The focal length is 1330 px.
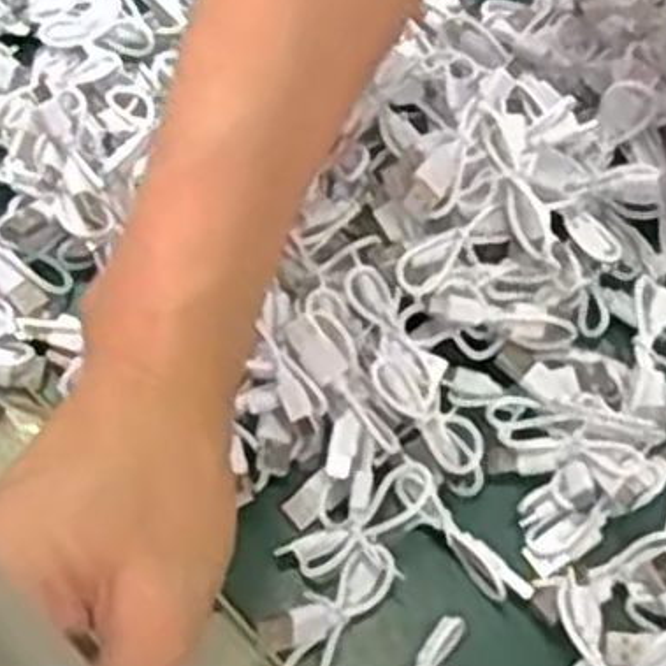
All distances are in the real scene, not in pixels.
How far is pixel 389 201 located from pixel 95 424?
162mm

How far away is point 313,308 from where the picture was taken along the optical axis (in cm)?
47.7

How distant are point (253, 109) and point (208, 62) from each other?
2.6 centimetres

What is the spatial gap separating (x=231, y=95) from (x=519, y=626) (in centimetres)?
21.8

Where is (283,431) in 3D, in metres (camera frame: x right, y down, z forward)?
(-0.018, 0.036, 0.490)

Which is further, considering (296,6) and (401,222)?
(401,222)

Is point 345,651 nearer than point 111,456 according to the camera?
No

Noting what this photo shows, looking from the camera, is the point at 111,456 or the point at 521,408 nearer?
the point at 111,456

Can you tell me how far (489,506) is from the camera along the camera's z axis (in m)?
0.488

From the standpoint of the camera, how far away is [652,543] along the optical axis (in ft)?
1.571

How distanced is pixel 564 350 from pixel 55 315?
200 millimetres

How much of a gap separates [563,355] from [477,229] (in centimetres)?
5.9

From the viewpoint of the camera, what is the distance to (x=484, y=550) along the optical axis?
469mm

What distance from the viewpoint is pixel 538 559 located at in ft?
1.572

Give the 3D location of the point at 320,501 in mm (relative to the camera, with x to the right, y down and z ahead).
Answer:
(-5, 61, 489)

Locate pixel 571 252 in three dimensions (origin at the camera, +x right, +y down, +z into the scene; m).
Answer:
(0.090, -0.031, 0.502)

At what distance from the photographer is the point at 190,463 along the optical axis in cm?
36.7

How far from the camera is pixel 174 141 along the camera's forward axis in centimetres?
38.1

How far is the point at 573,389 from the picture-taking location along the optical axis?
501mm

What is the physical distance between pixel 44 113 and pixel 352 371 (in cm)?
16.1

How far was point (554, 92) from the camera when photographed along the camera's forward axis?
1.700ft
